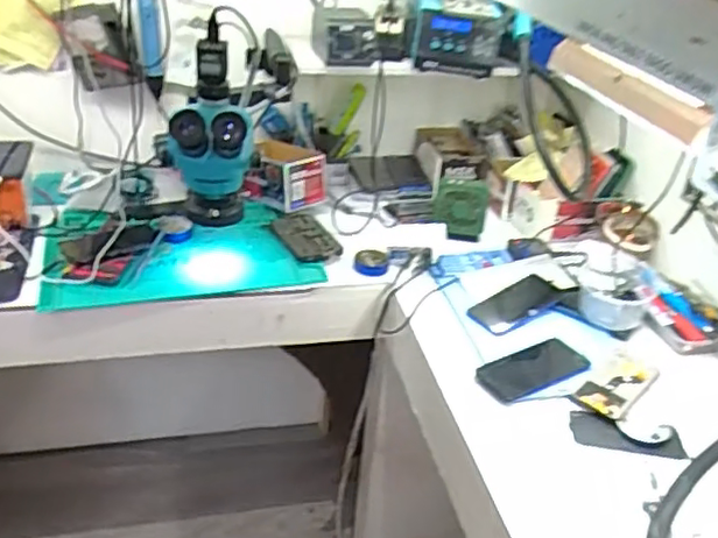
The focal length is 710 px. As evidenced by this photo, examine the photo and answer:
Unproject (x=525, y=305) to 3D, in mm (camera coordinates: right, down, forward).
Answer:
(264, 58, 1134)

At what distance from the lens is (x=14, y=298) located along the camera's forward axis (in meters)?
1.051

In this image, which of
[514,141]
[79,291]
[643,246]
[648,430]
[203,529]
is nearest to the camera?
[648,430]

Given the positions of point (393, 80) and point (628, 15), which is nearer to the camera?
point (628, 15)

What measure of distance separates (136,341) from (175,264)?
14.1cm

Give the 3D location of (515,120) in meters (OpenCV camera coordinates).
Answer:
(0.313, -0.296, 1.422)

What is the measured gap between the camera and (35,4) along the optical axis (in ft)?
3.676

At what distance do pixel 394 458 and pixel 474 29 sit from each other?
82.3 centimetres

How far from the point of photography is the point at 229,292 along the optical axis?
1.135 meters

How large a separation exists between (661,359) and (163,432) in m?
1.280

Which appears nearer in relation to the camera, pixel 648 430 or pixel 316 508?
pixel 648 430

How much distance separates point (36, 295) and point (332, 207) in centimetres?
56.1

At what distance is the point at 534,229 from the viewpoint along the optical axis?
1314 millimetres

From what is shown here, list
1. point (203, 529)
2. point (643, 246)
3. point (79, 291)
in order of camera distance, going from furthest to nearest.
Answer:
point (203, 529)
point (643, 246)
point (79, 291)

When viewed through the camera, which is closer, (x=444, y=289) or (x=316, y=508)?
(x=444, y=289)

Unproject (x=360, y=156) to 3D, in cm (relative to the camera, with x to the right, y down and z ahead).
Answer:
(0.4, -23.4, 148.2)

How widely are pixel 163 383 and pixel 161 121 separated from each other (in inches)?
27.80

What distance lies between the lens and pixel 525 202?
4.420 ft

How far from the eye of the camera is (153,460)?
5.877 ft

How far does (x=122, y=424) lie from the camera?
1.799 metres

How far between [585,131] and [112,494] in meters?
1.334

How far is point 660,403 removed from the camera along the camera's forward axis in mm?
962

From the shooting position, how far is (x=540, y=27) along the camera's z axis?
45.44 inches
